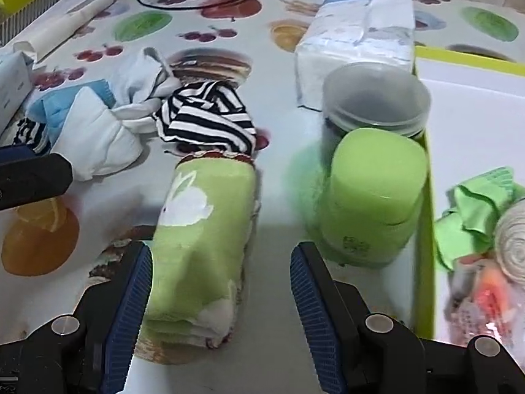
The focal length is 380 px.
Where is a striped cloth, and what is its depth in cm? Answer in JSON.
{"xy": [205, 115], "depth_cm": 24.3}
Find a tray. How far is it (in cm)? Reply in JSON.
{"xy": [494, 109], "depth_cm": 27.1}
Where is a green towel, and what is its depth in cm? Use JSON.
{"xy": [205, 220], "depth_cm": 19.6}
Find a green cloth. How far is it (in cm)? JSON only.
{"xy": [463, 231], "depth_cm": 17.9}
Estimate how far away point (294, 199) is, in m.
0.240
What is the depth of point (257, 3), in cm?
49.5
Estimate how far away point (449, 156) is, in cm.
24.1
